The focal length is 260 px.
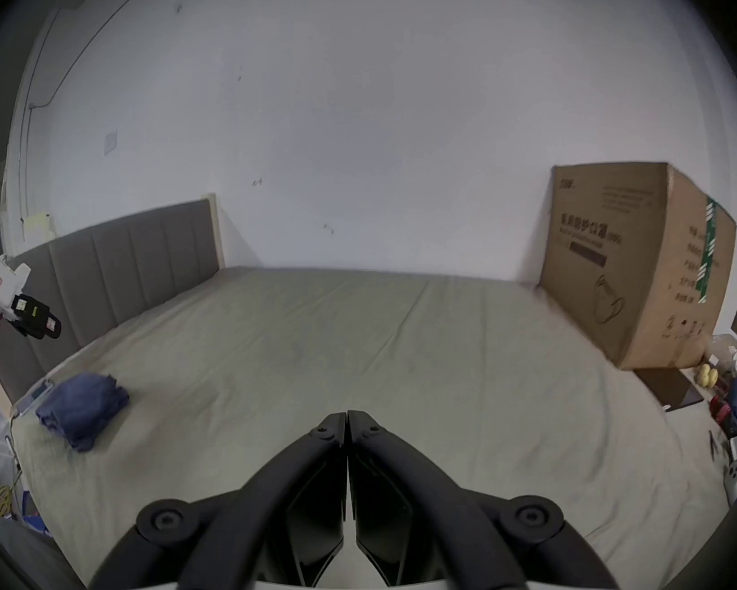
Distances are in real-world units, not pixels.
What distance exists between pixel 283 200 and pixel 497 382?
3.399 ft

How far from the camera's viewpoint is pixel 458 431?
33.8 cm

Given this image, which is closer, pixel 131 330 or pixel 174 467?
pixel 174 467

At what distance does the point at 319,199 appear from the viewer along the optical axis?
100.8cm

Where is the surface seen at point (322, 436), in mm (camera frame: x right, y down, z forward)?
(-16, 50, 81)

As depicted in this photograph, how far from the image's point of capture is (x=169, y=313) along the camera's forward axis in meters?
0.68

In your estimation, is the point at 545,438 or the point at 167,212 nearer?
the point at 545,438

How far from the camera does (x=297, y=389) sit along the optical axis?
0.42 m

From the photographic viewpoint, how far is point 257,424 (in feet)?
1.12

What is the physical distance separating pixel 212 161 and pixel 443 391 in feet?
4.45

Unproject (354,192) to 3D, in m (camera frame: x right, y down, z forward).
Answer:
(-0.052, -0.410, 0.974)

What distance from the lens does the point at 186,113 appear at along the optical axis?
903 millimetres

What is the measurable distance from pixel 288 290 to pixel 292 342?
0.33m

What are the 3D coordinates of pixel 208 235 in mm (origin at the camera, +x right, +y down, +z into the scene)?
(-755, -289, 1043)

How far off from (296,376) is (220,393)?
148mm

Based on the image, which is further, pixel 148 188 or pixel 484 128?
pixel 148 188

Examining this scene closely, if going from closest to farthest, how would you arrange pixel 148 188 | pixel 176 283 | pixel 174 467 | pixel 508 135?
pixel 174 467 < pixel 508 135 < pixel 176 283 < pixel 148 188

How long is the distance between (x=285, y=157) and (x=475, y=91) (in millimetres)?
819

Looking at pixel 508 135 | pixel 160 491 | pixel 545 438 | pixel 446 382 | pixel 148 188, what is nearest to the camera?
pixel 160 491

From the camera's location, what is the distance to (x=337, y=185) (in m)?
0.97

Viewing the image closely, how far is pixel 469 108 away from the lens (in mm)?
760

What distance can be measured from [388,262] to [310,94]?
0.79 m

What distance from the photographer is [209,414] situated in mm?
344
